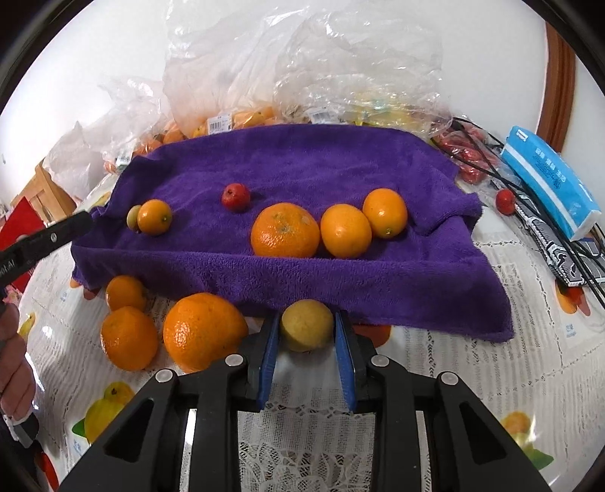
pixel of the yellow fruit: x=306, y=329
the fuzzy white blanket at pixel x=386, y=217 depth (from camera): No fuzzy white blanket in this image.
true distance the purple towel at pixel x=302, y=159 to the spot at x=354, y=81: 114 mm.
